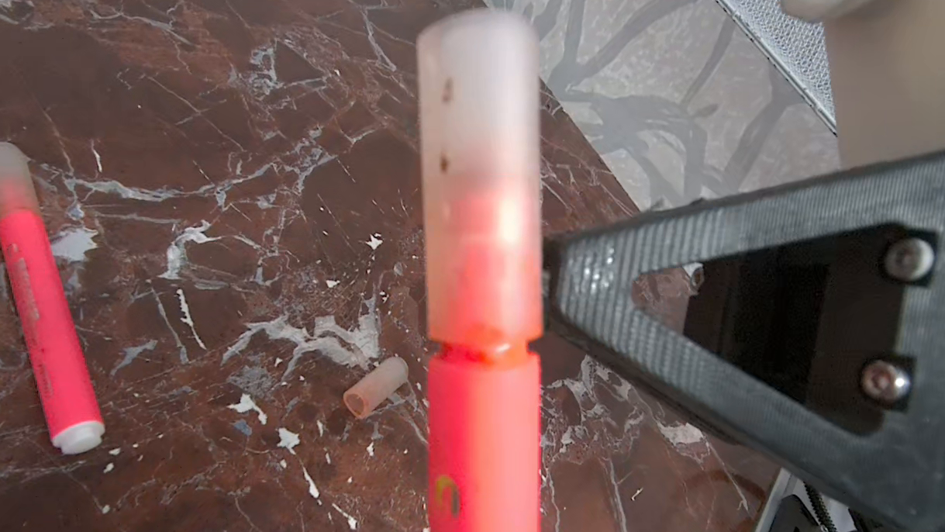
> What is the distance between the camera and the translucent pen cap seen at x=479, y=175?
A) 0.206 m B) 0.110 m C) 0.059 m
C) 0.059 m
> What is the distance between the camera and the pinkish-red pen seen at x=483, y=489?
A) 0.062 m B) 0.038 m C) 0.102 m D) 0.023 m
A) 0.062 m
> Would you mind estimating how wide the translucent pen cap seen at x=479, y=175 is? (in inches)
0.6 in
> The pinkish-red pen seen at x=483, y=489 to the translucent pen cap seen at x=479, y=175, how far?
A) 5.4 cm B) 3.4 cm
B) 3.4 cm
